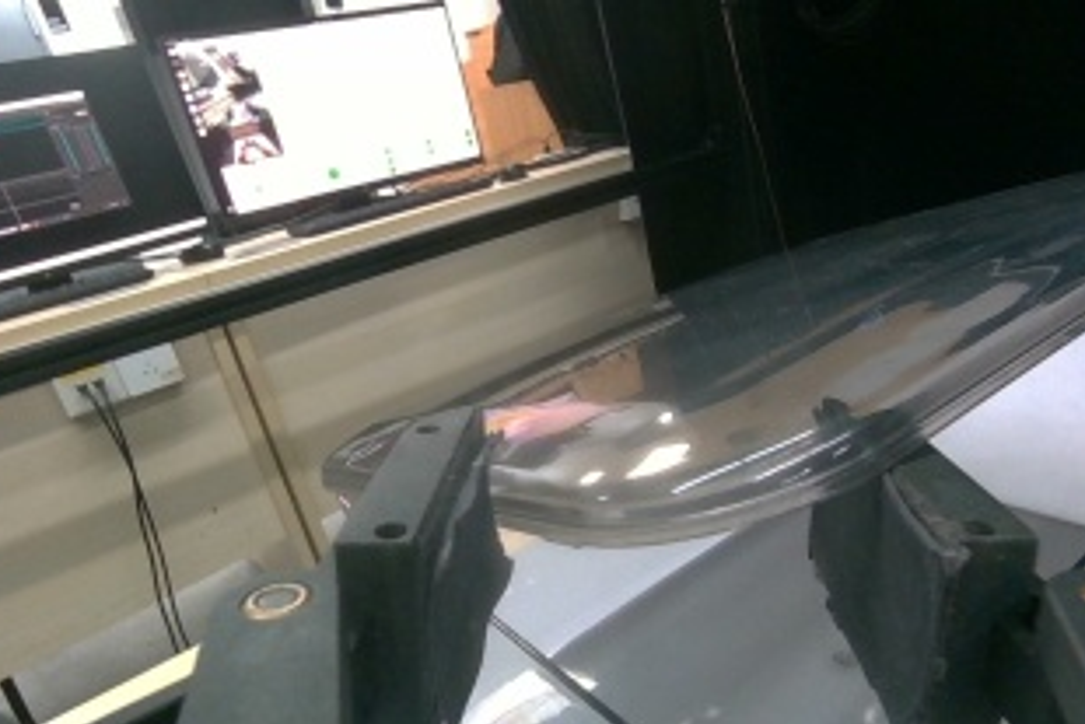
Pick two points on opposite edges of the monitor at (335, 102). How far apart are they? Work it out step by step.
Real size: about 59.2 cm
Endpoints: (187, 140), (458, 72)
Size in pixels = sqrt((458 - 187)^2 + (140 - 72)^2) = 279 px
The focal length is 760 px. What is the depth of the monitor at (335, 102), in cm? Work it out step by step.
Distance = focal length * real size / size in pixels = 760 * 59.2 / 279 = 161.3 cm
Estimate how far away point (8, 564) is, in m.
1.125
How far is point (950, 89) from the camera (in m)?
1.195
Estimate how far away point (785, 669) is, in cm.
24.7
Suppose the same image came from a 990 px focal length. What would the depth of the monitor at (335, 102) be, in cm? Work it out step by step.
Distance = focal length * real size / size in pixels = 990 * 59.2 / 279 = 210.1 cm
